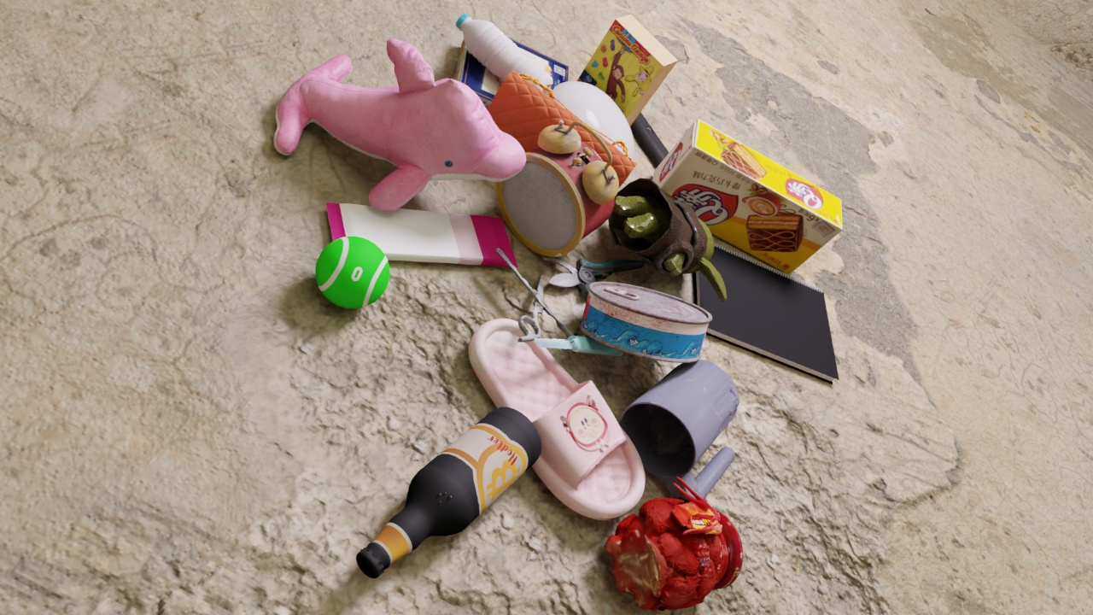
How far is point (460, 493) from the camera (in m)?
0.60
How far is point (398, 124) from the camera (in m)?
0.72
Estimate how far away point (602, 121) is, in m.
0.97
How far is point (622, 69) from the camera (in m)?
1.03
